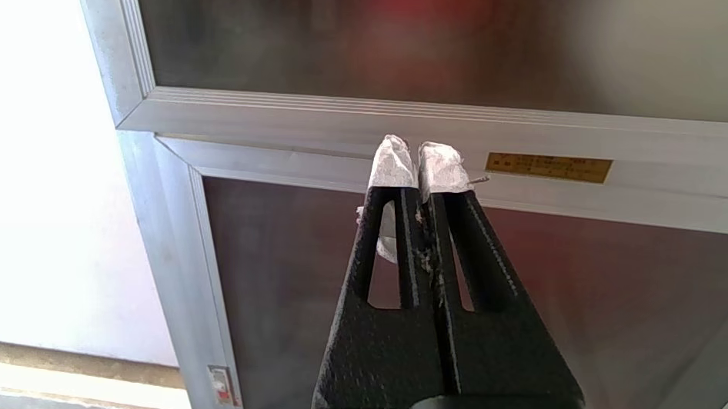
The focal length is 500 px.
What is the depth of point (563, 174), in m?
0.37
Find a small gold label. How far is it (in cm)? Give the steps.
Position in the image: (548, 167)
Edges: (486, 163), (609, 172)
Size in pixels = sqrt((609 - 486)^2 + (172 - 163)^2) = 123 px
Real size: about 9.0 cm
Distance = focal length * real size / size in pixels = 500 * 9.0 / 123 = 36.6 cm
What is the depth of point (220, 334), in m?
0.54
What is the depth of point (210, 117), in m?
0.37
